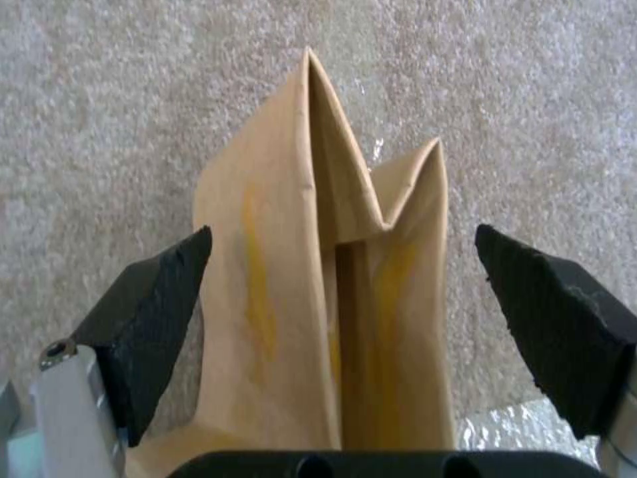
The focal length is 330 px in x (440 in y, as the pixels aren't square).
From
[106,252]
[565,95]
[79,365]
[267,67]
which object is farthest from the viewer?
[565,95]

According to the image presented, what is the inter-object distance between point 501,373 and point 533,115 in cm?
13.2

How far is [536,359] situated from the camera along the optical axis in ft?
0.303

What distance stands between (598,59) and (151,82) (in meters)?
0.306

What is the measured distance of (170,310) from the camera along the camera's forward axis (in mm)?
93

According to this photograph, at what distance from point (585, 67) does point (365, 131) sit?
0.599ft

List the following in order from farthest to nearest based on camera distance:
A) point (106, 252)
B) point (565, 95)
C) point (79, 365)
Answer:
point (565, 95) > point (106, 252) > point (79, 365)

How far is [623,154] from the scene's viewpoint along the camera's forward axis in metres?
0.225

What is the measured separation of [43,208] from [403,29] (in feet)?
0.683

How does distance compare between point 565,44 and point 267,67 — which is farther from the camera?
point 565,44

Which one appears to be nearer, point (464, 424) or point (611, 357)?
point (611, 357)

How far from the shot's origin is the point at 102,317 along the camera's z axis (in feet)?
0.251

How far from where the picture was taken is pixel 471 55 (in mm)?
215

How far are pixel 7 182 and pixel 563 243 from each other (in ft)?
0.963

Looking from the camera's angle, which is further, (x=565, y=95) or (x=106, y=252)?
(x=565, y=95)

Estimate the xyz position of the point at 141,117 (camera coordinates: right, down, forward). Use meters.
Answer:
(-0.088, -0.046, 0.162)

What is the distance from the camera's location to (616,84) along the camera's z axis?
0.238m

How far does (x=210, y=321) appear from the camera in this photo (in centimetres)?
14.4

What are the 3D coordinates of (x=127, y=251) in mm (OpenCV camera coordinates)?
(-87, 4, 147)

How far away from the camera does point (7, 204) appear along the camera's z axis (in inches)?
5.57

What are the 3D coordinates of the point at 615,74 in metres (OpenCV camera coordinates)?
(0.221, -0.092, 0.240)

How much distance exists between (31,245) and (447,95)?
0.742ft

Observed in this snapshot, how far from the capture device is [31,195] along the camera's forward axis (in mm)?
144
